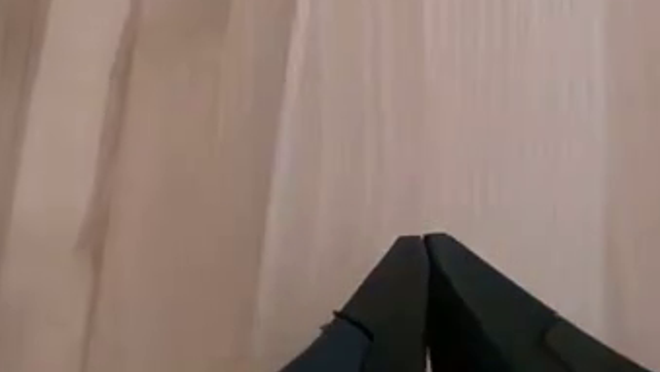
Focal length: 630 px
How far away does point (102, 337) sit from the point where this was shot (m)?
0.307 m
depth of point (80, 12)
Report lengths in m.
0.338 m
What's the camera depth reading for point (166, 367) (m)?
0.304 m
